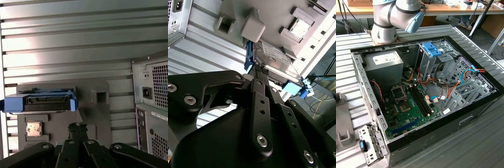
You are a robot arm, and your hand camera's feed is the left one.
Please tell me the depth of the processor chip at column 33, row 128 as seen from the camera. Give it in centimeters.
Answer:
35.5 cm from the camera.
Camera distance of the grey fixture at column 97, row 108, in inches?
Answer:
14.4 in, roughly.
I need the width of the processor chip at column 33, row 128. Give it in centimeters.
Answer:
3.4 cm or so.
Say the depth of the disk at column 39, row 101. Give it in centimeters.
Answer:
22.0 cm, roughly.
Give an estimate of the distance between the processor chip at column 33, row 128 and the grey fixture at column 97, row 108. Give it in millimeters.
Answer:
About 154 mm.
